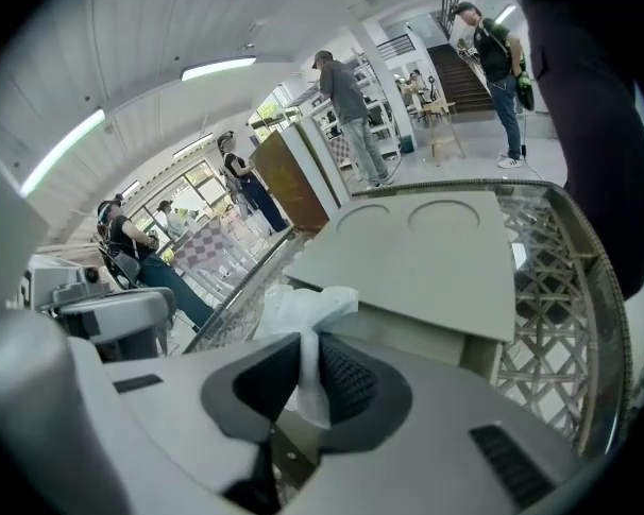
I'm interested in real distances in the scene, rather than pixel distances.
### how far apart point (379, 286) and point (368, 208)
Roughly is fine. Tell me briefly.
Somewhere around 14 centimetres.

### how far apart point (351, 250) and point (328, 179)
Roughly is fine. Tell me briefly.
Somewhere around 18 centimetres.

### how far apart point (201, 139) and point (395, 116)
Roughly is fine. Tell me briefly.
Somewhere around 431 centimetres.

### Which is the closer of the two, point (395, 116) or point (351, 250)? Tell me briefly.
Point (351, 250).

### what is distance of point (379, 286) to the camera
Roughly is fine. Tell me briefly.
The depth is 14 centimetres.

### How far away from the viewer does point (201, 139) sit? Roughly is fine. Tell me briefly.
Roughly 277 centimetres.

